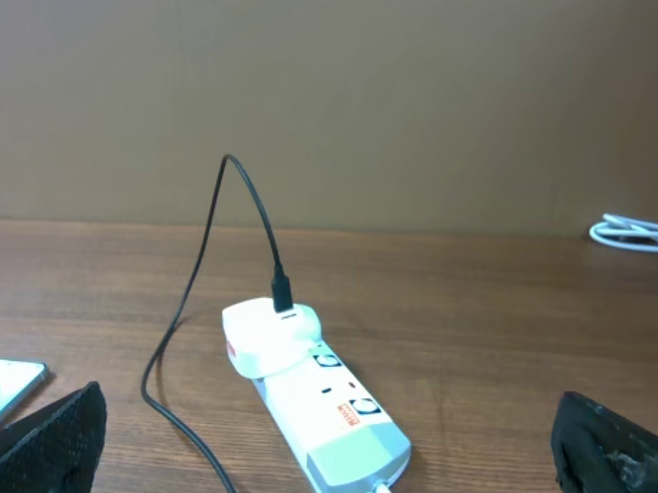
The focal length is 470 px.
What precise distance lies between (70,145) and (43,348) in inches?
12.98

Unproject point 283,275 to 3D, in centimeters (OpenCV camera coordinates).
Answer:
(-3.5, 2.2, 35.4)

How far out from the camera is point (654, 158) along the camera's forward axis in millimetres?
577

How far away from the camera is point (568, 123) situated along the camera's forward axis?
1.864 feet

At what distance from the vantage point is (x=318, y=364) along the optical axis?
1.161 ft

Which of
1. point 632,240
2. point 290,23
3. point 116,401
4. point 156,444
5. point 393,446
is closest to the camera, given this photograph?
point 393,446

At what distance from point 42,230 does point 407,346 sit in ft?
1.747

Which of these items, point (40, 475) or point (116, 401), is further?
point (116, 401)

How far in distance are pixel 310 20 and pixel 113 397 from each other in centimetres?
44.3

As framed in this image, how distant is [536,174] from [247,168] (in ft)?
1.245

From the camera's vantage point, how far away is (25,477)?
7.1 centimetres

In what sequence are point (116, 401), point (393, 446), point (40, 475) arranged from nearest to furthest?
point (40, 475), point (393, 446), point (116, 401)

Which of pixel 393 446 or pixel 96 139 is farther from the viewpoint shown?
pixel 96 139

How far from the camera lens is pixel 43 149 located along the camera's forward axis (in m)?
0.632

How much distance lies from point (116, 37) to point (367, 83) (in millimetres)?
310

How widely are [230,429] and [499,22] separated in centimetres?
50.5

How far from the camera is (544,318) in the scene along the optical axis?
0.454m

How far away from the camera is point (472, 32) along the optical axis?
0.531 meters

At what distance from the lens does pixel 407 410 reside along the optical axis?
0.346 metres

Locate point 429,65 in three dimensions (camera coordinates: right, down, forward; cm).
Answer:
(11.9, -21.6, 55.0)

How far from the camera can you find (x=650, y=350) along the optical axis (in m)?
0.411

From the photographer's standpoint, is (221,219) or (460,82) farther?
(221,219)

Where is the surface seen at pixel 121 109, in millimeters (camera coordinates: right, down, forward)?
(-269, -178, 599)
